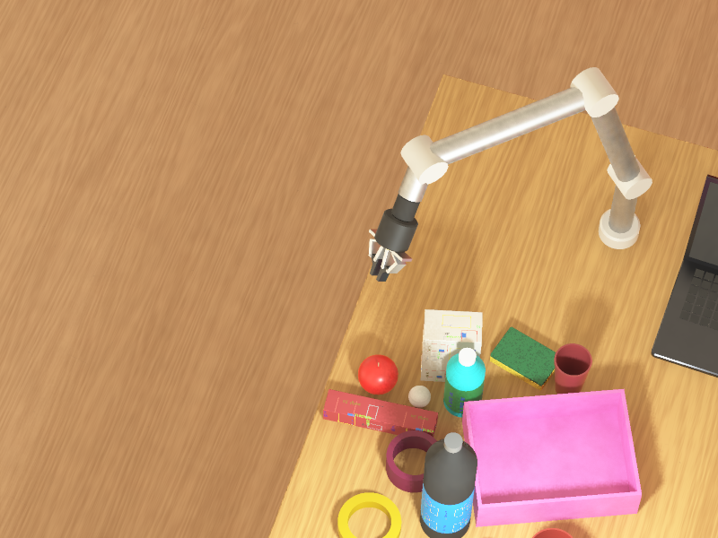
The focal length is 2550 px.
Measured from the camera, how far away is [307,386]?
552.2 cm

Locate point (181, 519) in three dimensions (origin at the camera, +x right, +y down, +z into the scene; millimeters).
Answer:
(-372, 527, 5359)

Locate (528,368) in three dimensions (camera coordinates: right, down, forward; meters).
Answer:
(0.304, 0.178, 4.578)

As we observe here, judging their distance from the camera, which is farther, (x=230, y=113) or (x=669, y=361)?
(x=230, y=113)

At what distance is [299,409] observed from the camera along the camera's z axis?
5494 mm

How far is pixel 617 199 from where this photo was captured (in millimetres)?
4624

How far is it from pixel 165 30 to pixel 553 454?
190.0cm

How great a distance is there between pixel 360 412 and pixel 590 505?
0.438m

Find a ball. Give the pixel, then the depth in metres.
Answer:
[419, 396], 4.530 metres

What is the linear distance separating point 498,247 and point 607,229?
203 mm

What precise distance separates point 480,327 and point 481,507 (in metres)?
0.319

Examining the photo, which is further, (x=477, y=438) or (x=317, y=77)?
(x=317, y=77)

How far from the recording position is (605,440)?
4.530m

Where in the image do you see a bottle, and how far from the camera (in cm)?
(463, 381), 444.5 cm

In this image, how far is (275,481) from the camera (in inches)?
212.86

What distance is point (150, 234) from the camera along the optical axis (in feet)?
18.732

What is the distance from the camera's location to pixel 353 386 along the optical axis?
458.2 cm

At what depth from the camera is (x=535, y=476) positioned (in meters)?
4.493

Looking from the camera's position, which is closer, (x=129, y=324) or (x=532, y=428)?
(x=532, y=428)
